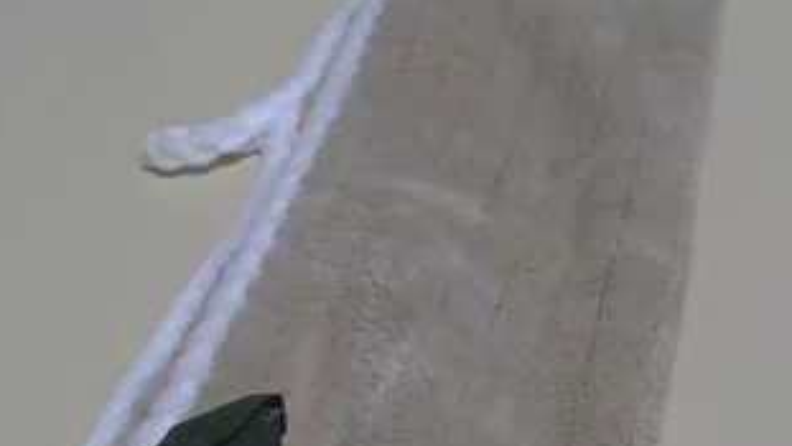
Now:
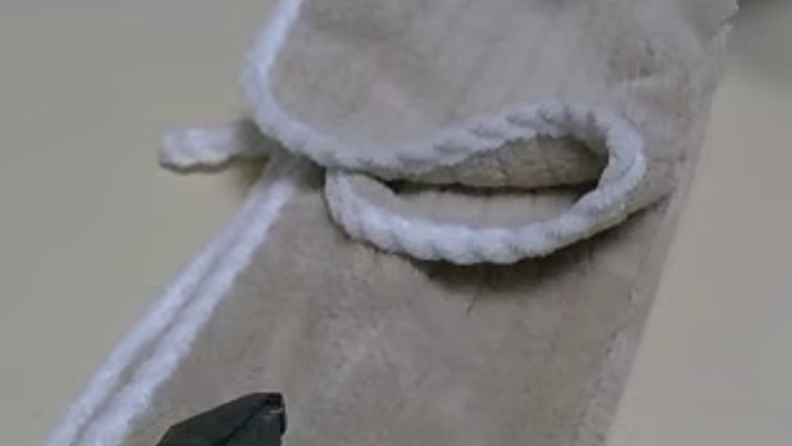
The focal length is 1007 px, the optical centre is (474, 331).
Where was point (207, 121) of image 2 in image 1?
[192, 119]
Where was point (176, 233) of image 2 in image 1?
[172, 244]
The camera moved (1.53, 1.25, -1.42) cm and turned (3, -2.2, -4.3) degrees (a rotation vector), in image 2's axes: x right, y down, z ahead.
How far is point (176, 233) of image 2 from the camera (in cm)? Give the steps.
In image 1: (172, 244)
Lens distortion: small
Without the rotation = (172, 244) rotated by (-3, 2.2, 4.3) degrees = (220, 277)
Disparity in x = 220 - 176 = 44 px
Pixels from centre = 220 - 474 = -254 px
Depth = (focal length * move right - pixels from centre * move ahead) / disparity = (1007 * 1.53 - (-254) * (-1.42)) / 44 = (1540.71 - 360.68) / 44 = 1180.03 / 44 = 26.8 cm
